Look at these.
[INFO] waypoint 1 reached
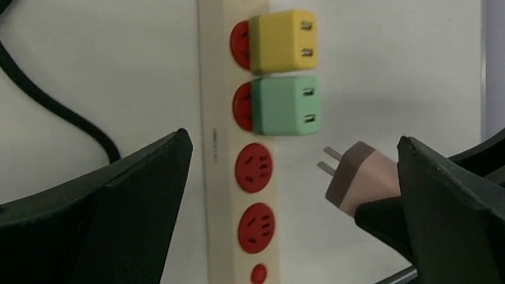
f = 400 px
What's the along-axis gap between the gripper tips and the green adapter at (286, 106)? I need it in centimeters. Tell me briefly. Close to 8 cm.
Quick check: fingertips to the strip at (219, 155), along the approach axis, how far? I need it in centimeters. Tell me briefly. Roughly 7 cm ahead of the tips.
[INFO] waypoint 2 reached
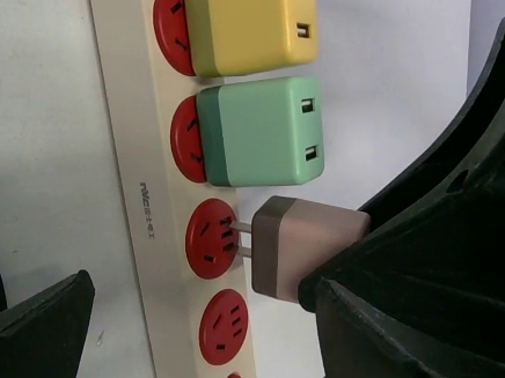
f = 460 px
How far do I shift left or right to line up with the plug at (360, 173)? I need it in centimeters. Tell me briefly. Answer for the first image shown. Approximately 4 cm right.
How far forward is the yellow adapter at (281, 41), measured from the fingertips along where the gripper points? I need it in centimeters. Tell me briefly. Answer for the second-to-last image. The yellow adapter at (281, 41): 12 cm.
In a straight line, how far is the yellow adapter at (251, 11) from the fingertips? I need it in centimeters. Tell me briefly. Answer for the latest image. Estimated at 10 cm.
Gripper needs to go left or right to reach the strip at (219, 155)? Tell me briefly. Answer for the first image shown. Left.
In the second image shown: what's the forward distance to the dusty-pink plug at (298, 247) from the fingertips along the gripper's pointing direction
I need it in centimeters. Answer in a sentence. That'd be 3 cm.
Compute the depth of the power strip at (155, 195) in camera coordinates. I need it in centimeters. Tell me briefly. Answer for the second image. Maybe 19 cm.
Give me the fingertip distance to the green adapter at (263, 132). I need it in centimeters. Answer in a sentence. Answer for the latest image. It's 6 cm.
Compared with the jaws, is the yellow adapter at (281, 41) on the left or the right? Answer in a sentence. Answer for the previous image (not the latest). Pretty sure it's left.
